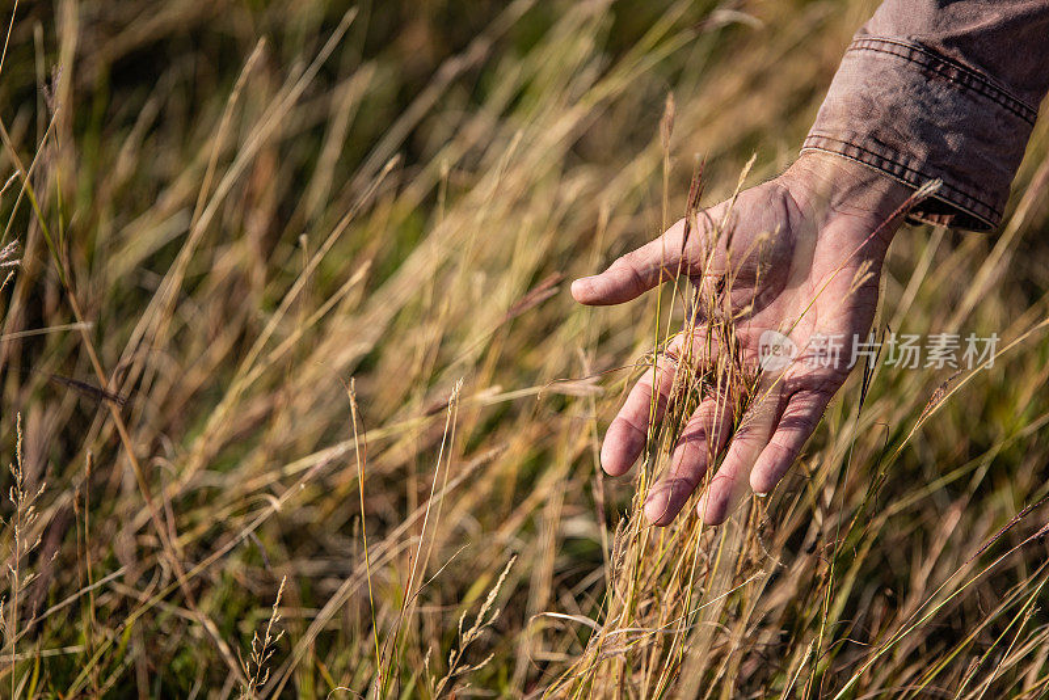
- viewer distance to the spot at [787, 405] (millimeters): 460
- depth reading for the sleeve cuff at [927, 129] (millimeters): 489
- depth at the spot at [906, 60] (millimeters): 493
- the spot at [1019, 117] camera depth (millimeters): 506
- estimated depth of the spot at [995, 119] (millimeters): 500
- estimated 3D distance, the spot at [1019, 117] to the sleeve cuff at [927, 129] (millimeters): 53
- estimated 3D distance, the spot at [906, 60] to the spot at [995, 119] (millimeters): 50
